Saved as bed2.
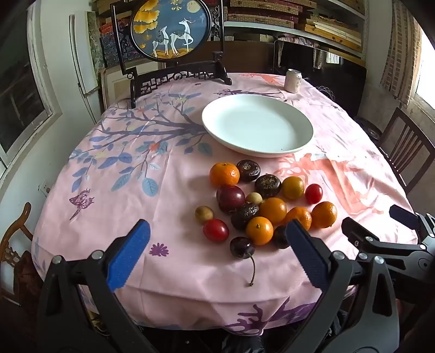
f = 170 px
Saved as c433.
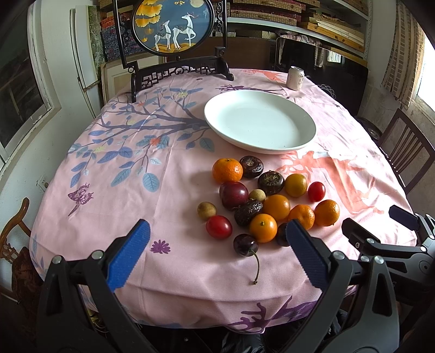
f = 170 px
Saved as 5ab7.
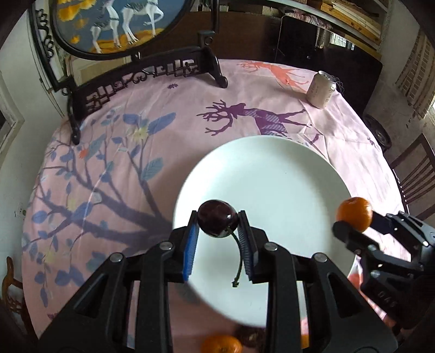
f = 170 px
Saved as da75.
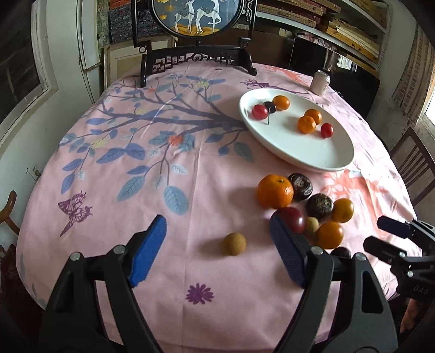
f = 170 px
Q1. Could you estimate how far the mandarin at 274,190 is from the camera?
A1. 0.180 m.

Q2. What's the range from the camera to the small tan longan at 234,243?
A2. 0.152 m.

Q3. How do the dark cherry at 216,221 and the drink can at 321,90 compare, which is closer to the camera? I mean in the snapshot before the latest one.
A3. The dark cherry.

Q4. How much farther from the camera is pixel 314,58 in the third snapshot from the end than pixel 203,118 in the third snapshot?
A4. 1.546 m.

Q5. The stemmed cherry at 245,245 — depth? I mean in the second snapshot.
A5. 0.169 m.

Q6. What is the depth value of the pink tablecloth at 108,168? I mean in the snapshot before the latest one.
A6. 0.239 m.

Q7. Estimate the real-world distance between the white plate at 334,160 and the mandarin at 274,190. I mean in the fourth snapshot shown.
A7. 0.179 m.

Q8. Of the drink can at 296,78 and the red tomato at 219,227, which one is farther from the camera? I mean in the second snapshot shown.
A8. The drink can.

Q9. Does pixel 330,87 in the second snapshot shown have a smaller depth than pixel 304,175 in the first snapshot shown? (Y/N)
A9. N.

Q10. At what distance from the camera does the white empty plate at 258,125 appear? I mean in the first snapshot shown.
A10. 0.372 m.

